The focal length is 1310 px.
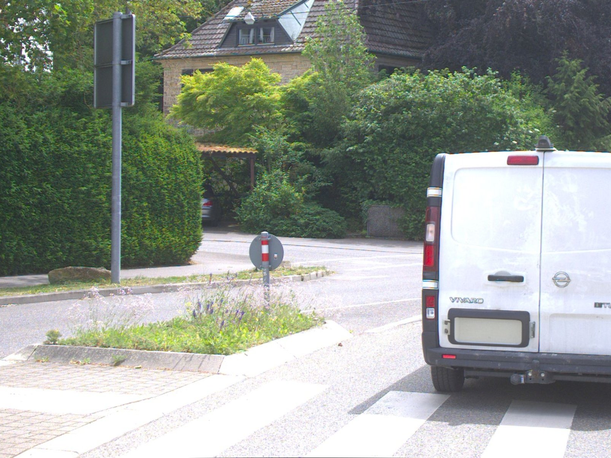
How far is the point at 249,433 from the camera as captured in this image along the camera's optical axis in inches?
342

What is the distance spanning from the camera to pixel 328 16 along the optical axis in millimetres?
52570

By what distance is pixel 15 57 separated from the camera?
21.7m

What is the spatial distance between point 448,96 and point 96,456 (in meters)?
35.9

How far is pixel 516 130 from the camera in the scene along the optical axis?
43.2 metres

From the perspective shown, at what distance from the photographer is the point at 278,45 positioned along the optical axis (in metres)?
52.6

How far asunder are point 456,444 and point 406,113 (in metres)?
35.5

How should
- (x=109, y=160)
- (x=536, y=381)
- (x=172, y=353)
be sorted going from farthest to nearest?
(x=109, y=160), (x=172, y=353), (x=536, y=381)

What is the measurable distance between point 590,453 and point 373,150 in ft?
113

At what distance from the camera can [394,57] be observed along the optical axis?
50.9 metres

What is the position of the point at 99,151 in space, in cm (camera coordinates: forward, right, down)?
(2604, -410, -153)

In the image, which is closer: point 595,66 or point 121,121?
point 121,121

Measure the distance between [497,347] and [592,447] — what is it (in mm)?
1165

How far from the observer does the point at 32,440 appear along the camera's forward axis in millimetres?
7999

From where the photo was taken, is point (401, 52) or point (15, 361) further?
point (401, 52)

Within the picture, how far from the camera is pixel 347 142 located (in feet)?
146

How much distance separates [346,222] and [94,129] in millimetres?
17169

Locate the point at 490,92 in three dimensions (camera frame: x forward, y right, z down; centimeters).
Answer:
(4326, 611, -447)

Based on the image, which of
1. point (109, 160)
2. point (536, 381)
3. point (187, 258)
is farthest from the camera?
point (187, 258)

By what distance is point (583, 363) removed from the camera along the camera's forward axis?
928 centimetres

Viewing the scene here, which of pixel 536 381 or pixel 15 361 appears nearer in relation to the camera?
pixel 536 381

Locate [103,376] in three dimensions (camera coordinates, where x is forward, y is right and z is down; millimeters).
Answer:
(11011, -1698, 1233)

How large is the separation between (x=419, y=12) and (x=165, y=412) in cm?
4681
